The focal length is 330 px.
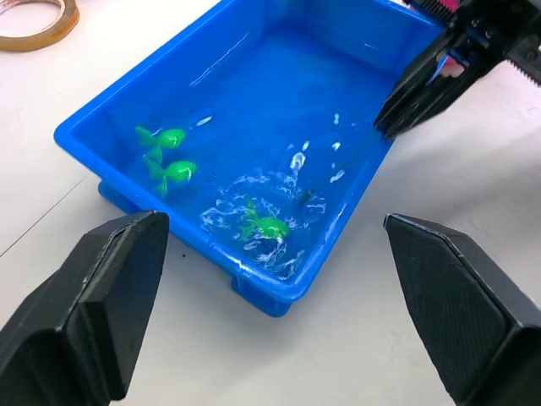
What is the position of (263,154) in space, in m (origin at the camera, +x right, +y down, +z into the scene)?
(-0.007, -0.039, 0.274)

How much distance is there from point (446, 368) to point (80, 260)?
7.8 centimetres

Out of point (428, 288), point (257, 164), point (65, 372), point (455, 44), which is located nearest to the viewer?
point (65, 372)

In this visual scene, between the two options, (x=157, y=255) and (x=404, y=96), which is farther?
(x=404, y=96)

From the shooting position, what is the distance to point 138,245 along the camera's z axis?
2.85 inches

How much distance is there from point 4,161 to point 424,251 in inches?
13.28

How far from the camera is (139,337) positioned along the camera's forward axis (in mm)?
72

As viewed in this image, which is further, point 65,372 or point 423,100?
point 423,100

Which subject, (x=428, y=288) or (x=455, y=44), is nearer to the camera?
(x=428, y=288)

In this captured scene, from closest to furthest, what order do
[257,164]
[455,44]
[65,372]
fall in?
[65,372] < [455,44] < [257,164]

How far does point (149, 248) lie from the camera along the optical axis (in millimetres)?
80

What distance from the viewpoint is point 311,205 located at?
0.253 m

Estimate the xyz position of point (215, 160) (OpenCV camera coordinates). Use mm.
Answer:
(-45, -33, 267)

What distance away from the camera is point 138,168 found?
0.260 meters

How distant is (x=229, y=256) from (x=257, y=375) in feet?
0.292

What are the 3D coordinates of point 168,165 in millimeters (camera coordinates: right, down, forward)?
(-81, -28, 259)

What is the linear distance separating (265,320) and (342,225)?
86 mm

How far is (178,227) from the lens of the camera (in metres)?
0.185

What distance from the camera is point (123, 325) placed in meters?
0.064

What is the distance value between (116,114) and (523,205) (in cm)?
34.9

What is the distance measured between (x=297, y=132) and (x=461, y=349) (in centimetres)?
24.2

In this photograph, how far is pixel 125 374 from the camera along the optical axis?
0.065 meters

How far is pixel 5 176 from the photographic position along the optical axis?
27.2cm
